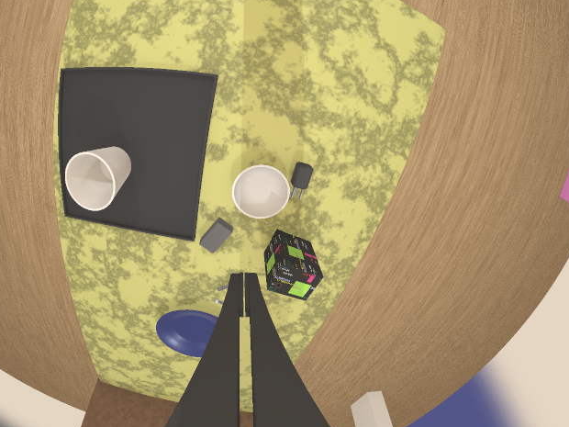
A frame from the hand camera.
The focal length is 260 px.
Query: I'm teleoperating. How do I nudge the gripper in its own frame to get to the tray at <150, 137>?
Result: 13.8 centimeters to the left, 3.6 centimeters up, 27.7 centimeters forward
Query: Is the robot's tool lined up with the bowl at <261, 191>, allowing 4 centimeters of error?
Result: no
Query: How far am I from the box at <291, 265>, measured at the fingertips?
Result: 23.7 centimeters
Query: From fingertips to the charger, what's the distance?
Result: 26.7 centimeters
Query: Pixel <327, 199> — left of the gripper or not?
Result: no
Query: sideways + vertical offset from gripper axis to pixel <119, 5>
Result: 18.1 centimeters to the left, 25.2 centimeters up
Query: Tell me whether the jaws would still fall short of the block at <216, 235> once pushed 20 centimeters along their axis.
Result: yes
